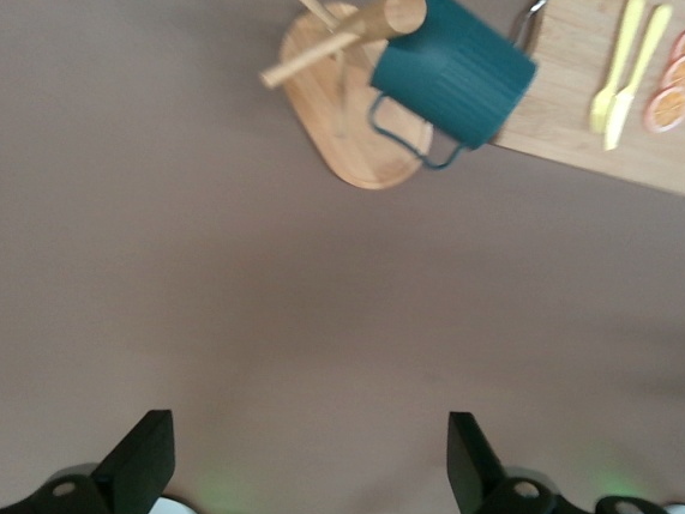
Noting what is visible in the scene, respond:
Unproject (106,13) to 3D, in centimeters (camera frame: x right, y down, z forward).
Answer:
(-24.1, -24.8, 47.2)

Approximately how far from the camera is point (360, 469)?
76.0 cm

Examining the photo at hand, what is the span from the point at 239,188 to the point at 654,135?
1.835ft

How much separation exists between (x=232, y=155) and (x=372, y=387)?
39.7 cm

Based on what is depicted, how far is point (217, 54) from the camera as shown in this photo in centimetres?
50.6

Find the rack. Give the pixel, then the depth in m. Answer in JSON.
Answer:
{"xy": [336, 127], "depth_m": 0.550}

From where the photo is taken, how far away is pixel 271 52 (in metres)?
0.516

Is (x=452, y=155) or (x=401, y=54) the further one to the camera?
(x=452, y=155)

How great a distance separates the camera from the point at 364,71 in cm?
53.4

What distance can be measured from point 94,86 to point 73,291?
24.4 centimetres

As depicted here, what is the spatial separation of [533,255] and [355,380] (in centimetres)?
32.0

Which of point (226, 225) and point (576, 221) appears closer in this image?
point (226, 225)

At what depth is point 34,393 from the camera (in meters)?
0.600

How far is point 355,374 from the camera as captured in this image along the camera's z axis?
2.269ft

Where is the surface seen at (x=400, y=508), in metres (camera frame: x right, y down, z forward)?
(0.102, 0.446, 0.812)

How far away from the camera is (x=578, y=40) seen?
0.564 meters

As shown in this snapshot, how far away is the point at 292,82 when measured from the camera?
0.521m

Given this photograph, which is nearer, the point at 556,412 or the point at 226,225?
the point at 226,225

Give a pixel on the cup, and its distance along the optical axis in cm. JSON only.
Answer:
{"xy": [462, 73], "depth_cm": 30.9}
